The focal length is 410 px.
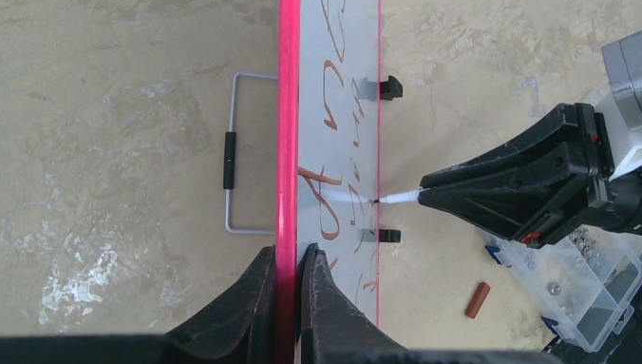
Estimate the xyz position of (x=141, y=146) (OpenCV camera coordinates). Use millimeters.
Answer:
(-161, -31, 361)

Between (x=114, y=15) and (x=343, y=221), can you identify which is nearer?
(x=343, y=221)

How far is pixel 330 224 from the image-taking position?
0.179m

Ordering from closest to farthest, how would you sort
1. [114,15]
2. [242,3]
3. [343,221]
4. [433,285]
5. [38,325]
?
[343,221], [38,325], [114,15], [242,3], [433,285]

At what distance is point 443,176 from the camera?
1.087ft

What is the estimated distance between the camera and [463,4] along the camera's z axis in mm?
486

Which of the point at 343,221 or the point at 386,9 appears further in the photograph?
the point at 386,9

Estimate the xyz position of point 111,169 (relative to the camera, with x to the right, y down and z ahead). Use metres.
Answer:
(-0.183, -0.011, 0.351)

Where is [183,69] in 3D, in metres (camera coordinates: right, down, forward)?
(-0.127, -0.104, 0.377)

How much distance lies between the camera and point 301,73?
13.5 centimetres

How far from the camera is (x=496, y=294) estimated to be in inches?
18.69

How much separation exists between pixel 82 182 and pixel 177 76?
125 mm

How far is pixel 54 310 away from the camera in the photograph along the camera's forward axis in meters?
0.330

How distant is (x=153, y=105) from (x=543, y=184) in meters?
0.321

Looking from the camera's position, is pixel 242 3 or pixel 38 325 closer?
pixel 38 325

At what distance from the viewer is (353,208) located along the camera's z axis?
0.245 metres

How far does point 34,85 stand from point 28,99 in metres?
0.013

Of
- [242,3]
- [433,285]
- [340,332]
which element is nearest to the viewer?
[340,332]

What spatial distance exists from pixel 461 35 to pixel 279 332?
46.2 cm

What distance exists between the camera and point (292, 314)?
114mm

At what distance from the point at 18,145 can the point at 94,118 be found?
0.062m

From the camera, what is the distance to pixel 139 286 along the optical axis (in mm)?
352

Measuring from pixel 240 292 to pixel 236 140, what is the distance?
0.993ft
